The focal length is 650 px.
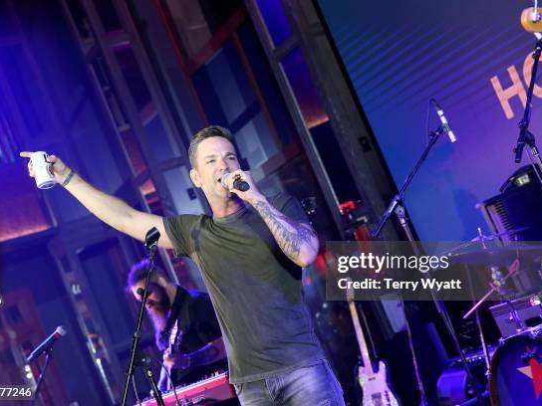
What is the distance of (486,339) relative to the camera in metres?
5.19

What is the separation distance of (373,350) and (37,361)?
5.06 m

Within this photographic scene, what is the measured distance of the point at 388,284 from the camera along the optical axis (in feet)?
17.5

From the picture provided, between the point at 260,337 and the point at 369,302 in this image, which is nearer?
the point at 260,337

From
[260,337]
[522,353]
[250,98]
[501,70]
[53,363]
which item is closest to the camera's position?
[260,337]

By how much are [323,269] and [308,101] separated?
5.24ft

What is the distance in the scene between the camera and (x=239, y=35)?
6699 mm

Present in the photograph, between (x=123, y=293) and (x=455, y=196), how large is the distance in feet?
19.0

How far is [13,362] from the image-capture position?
8.48 metres

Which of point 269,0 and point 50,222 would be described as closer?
point 269,0

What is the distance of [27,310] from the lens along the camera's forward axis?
8.84 meters

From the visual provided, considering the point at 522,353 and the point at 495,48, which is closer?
the point at 522,353

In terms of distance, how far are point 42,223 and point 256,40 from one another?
4.47 meters

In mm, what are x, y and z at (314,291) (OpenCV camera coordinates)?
(418, 850, 6285)

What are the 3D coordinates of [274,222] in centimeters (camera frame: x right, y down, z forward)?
(1, 7, 228)

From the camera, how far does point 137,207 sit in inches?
340

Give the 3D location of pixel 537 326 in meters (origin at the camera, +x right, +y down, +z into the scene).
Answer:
(1.51, 0.70, 3.70)

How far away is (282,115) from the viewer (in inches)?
252

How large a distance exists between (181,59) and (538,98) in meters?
4.37

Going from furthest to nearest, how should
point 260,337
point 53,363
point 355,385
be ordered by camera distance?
point 53,363
point 355,385
point 260,337

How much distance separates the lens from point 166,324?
223 inches

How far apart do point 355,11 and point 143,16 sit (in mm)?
3163

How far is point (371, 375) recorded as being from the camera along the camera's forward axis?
5129 mm
